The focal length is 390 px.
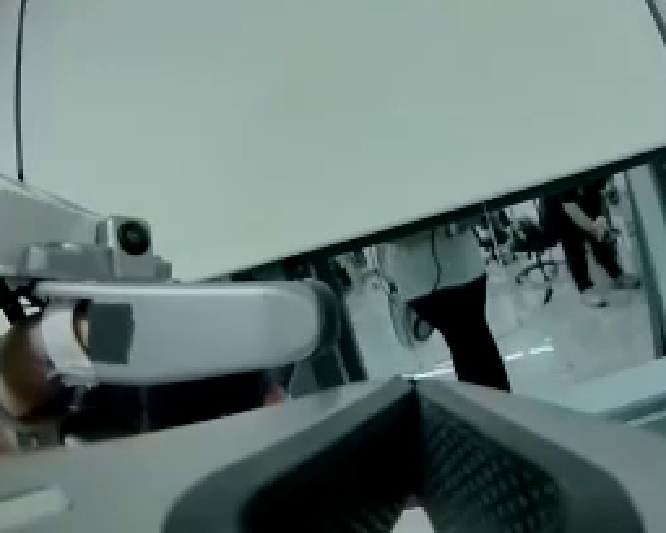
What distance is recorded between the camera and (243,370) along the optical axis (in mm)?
121

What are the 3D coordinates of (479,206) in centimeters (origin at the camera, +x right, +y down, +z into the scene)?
(27.3, -10.8, 69.3)

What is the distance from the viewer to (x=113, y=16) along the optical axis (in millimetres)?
933

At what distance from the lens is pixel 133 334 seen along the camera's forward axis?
12.2cm

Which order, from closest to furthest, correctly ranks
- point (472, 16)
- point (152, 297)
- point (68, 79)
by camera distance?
point (152, 297) < point (472, 16) < point (68, 79)

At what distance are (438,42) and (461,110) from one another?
5.76 inches

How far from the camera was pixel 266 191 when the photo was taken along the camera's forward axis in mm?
830

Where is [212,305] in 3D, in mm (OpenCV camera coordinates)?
(-36, 12, 119)

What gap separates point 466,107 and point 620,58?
12.38 inches

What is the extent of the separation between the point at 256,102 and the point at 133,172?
0.390 metres

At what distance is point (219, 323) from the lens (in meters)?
0.119

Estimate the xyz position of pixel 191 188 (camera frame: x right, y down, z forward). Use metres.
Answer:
(-0.331, -0.172, 0.898)

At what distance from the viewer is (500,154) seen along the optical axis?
2.139 ft

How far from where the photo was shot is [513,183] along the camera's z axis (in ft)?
2.140

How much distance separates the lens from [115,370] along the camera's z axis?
124 millimetres

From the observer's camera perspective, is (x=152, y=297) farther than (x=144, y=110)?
No

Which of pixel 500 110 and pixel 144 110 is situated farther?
pixel 144 110

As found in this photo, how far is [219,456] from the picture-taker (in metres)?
0.073

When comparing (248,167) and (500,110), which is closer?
(500,110)

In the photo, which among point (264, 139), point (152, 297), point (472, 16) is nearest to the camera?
point (152, 297)

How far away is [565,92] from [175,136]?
2.825ft

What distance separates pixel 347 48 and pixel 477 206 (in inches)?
16.44
